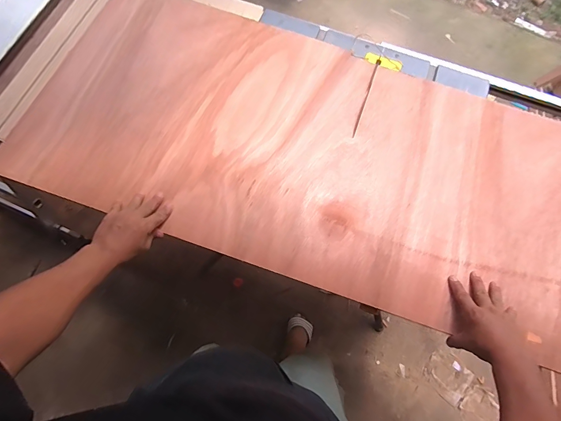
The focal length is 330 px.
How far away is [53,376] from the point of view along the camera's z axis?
129.1cm

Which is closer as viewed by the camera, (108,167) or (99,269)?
(99,269)

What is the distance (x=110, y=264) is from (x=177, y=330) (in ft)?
3.171

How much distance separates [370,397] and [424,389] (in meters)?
0.235

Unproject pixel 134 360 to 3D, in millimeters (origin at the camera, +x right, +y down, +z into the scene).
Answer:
(-581, 603, 1371)

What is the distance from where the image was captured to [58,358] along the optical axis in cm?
131.7

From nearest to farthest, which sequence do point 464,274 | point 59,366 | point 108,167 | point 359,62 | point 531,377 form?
point 531,377 < point 464,274 < point 108,167 < point 359,62 < point 59,366

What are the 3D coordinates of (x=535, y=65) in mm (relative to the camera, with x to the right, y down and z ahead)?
(1571, -892, 1917)

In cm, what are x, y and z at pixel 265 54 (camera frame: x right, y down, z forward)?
(-3.2, -37.7, 81.4)

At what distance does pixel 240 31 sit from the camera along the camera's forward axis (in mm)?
834

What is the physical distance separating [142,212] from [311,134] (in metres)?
0.383

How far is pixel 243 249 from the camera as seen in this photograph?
0.657 meters

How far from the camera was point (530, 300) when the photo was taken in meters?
0.601

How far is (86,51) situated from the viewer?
2.727 feet

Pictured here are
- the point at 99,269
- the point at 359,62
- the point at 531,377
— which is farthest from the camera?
the point at 359,62

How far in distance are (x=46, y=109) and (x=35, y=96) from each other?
0.058m

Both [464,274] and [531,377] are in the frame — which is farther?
[464,274]

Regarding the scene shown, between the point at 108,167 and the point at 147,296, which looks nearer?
the point at 108,167

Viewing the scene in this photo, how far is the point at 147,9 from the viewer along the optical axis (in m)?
0.865

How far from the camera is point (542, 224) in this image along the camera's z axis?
25.33 inches

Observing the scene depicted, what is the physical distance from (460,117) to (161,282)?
1308 millimetres

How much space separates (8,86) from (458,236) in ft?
3.457

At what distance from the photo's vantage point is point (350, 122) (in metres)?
0.737
